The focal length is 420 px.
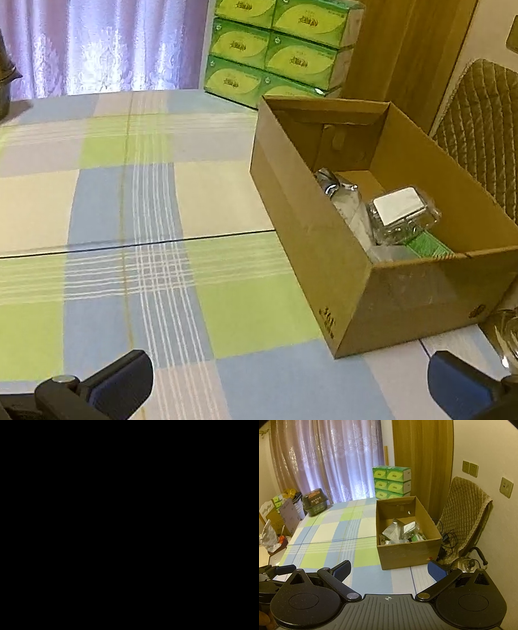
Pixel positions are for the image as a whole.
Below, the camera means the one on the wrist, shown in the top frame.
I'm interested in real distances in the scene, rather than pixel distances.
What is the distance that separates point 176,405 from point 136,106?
603mm

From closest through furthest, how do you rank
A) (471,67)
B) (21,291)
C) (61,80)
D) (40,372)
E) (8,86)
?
(40,372) → (21,291) → (8,86) → (471,67) → (61,80)

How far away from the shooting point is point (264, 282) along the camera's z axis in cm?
47.4

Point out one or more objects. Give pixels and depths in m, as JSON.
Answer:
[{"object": "counter", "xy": [18, 207], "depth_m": 0.513}]

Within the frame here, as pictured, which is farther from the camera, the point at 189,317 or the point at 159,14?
the point at 159,14

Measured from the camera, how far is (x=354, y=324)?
0.365m

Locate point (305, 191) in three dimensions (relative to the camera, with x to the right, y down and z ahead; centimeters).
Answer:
(4.7, -1.9, 43.4)

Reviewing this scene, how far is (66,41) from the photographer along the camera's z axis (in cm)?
146.5

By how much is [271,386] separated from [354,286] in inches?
4.81

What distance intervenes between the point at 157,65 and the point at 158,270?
4.532 ft

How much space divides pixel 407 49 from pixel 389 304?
0.819m

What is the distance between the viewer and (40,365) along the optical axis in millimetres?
343

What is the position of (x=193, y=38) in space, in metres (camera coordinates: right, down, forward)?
(-0.269, -0.695, 1.595)

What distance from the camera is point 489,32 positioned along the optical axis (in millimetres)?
899

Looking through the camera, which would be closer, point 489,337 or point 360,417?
point 360,417

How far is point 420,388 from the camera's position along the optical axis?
1.234 ft

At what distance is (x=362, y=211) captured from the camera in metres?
0.486

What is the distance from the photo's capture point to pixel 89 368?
13.85 inches
